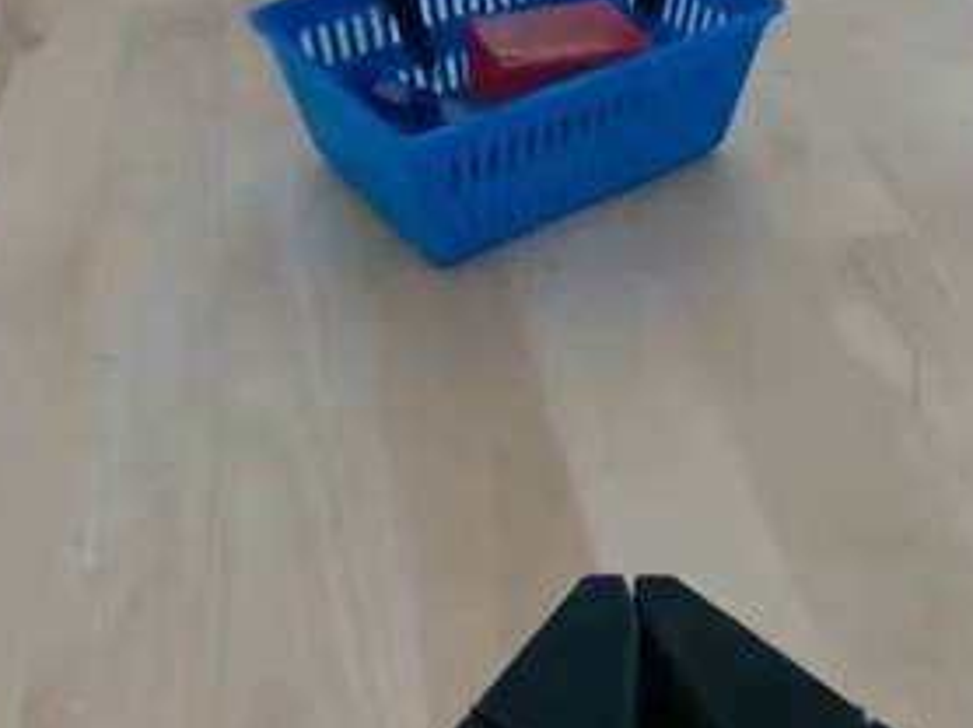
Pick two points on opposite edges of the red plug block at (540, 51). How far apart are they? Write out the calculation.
Actual size ≈ 6.0 cm
Edges: (473, 62), (642, 36)
Apparent size = √((642 − 473)² + (62 − 36)²) = 171 px
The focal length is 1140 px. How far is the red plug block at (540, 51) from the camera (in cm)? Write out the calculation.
Depth = focal length × actual size ÷ apparent size = 1140 × 6.0 ÷ 171 = 40.0 cm
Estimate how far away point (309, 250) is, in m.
0.385
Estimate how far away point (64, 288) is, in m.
0.375
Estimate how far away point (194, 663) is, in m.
0.270
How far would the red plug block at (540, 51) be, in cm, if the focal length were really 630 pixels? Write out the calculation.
Depth = focal length × actual size ÷ apparent size = 630 × 6.0 ÷ 171 = 22.1 cm
